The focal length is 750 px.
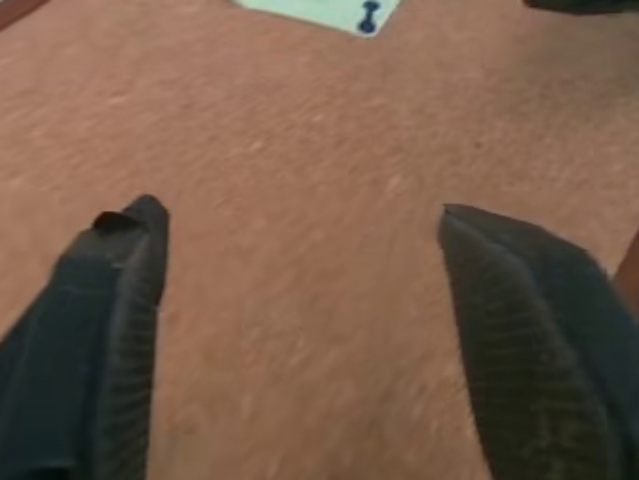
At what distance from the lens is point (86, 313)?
0.071 m

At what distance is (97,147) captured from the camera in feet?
0.828

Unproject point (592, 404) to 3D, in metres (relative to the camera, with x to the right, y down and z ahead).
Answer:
(0.023, 0.014, 0.067)

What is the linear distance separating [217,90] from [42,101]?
6.5 cm

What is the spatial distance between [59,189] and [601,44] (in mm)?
208

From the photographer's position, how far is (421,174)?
24.5 centimetres

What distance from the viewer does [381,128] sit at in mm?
259

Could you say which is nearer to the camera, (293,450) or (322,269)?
(293,450)

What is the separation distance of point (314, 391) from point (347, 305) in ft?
0.093

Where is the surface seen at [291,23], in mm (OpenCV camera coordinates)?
(-12, -89, 306)

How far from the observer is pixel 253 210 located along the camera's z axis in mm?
234

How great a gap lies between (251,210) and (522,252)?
0.514 ft

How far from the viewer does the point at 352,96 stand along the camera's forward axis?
27.1 cm

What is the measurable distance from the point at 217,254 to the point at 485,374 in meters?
0.141

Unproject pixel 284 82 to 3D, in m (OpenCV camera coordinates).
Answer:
(-0.013, -0.059, 0.277)

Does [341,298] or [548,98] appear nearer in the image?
[341,298]

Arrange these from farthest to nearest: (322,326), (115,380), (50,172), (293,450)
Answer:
(50,172), (322,326), (293,450), (115,380)

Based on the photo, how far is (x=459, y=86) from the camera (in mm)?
274

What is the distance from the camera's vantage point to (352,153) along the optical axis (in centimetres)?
25.1

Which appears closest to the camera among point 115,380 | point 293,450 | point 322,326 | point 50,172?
point 115,380

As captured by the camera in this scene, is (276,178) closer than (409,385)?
No

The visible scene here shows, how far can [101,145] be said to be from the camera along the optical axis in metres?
0.253

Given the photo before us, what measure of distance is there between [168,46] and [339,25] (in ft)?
0.231
